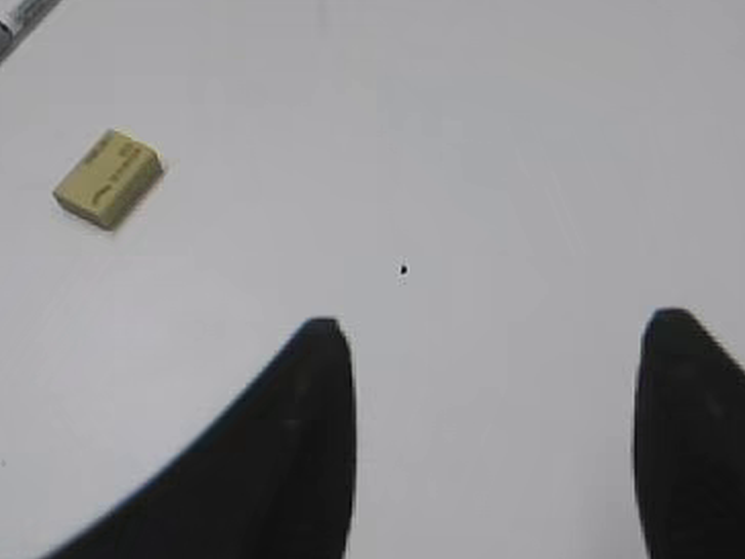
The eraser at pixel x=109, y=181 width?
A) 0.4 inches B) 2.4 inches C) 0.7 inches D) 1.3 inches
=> D
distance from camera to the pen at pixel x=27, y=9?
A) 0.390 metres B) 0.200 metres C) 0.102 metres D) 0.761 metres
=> A
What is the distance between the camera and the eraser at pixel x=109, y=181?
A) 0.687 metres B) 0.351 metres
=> B
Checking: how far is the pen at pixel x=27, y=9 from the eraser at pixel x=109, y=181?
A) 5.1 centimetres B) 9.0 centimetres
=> B
